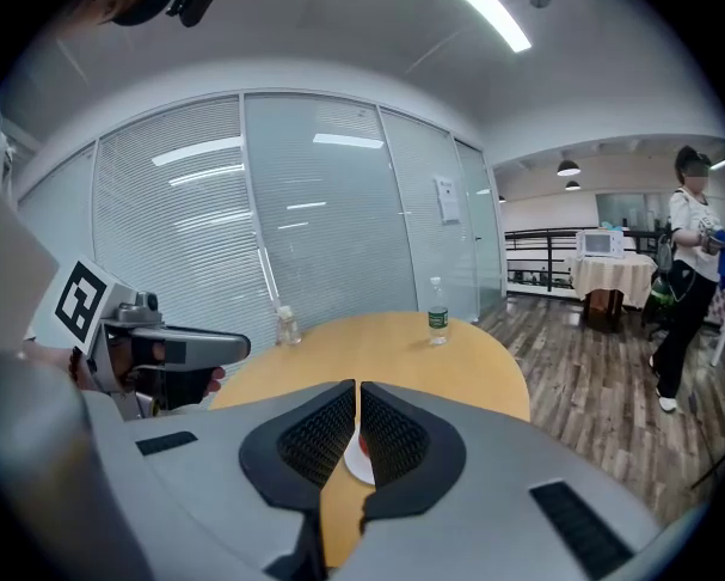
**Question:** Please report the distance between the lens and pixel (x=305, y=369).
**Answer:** 59.3 centimetres

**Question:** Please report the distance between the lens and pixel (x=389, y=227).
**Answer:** 134.1 centimetres

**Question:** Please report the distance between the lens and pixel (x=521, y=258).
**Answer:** 263.9 centimetres

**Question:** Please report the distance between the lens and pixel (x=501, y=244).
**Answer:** 243.8 centimetres

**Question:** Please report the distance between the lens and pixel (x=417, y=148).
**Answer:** 143.9 centimetres

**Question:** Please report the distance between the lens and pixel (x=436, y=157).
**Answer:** 158.1 centimetres

